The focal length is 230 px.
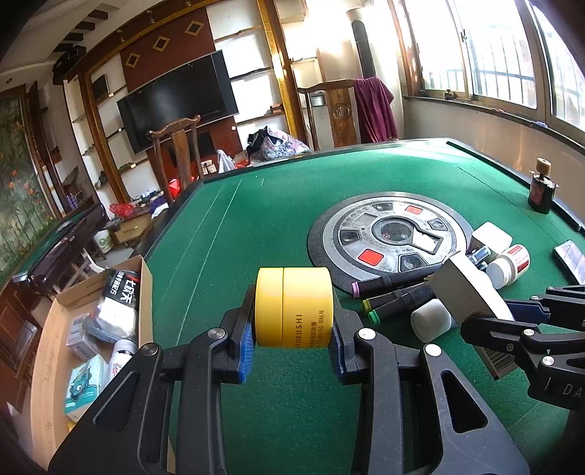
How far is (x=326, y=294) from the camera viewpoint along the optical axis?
89 mm

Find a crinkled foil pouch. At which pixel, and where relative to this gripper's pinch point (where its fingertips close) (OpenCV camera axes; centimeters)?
(117, 309), offset (-18.1, 3.9, 4.6)

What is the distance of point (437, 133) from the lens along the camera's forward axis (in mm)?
1351

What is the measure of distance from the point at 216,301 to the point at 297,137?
2116 millimetres

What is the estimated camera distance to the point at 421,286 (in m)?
0.163

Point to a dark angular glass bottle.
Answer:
(541,190)

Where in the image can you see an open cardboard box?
[48, 336]

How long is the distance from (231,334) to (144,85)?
255.4 cm

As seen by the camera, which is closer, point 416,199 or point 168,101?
point 416,199

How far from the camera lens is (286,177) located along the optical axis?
51.2 cm

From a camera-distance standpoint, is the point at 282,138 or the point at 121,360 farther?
the point at 282,138

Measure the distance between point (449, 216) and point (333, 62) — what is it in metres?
2.051

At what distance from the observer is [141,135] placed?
180.9cm

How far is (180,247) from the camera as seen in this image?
35.4 cm

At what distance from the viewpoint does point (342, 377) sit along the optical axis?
0.066 m

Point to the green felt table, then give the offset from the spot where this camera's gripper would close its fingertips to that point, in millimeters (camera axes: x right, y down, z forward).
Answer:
(234,234), offset (-87, -42, 217)

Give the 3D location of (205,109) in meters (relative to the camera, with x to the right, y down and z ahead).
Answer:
(-0.798, -1.221, 1.768)

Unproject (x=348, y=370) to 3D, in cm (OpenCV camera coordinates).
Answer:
(2.0, 4.4, 6.5)

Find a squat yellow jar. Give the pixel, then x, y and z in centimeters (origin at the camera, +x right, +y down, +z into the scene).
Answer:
[294,311], at (0.2, 2.9, 8.5)

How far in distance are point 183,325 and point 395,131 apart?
4.312 ft

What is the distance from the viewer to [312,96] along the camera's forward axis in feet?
5.885

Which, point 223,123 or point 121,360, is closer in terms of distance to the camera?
point 121,360
